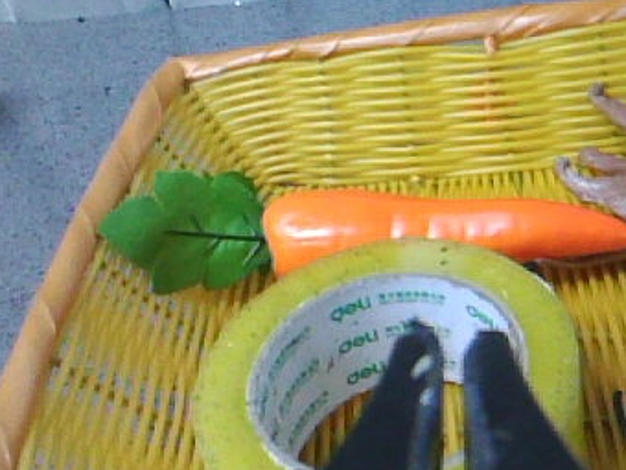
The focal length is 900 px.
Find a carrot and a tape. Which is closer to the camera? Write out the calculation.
Carrot: at (310, 225), depth ≈ 34.3 cm
Tape: at (310, 343), depth ≈ 29.2 cm
Compare the depths: 29.2 < 34.3
Answer: tape
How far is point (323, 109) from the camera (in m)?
0.415
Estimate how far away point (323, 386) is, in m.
0.302
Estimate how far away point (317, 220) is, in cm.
34.3
